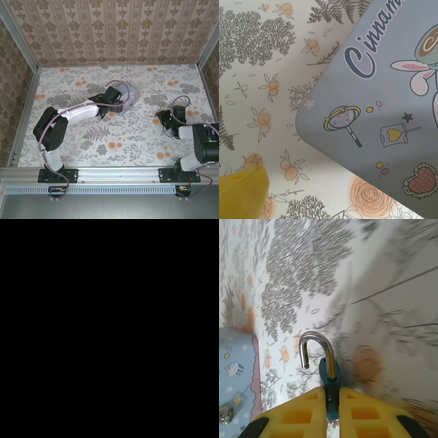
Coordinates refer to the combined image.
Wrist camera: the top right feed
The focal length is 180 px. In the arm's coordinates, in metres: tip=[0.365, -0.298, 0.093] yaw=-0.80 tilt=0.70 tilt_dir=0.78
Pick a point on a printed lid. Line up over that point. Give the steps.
Printed lid: at (388, 113)
Spot straight below the gripper: (356, 174)
Error right in the image ≈ 0.019 m
Error up in the image ≈ 0.032 m
Image right, in the arm's axes = (cos(yaw), sin(yaw)) = (cos(-0.80), sin(-0.80)) = (0.697, -0.717)
Image up, in the arm's axes = (-sin(yaw), cos(yaw)) = (0.717, 0.697)
Move = error right * image right + error up * image up = 0.019 * (0.697, -0.717) + 0.032 * (0.717, 0.697) = (0.036, 0.009) m
New position = tip + move = (0.365, -0.298) + (0.036, 0.009) = (0.401, -0.289) m
Distance to move = sqrt(0.036^2 + 0.009^2) = 0.037 m
Lined up before the move (within 0.02 m)? 0.037 >= 0.02, so no
